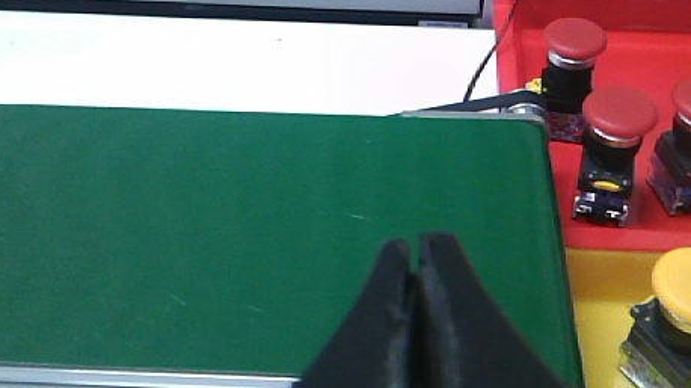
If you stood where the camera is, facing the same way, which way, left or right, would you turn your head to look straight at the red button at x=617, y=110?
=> right
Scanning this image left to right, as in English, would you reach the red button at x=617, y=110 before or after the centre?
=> after
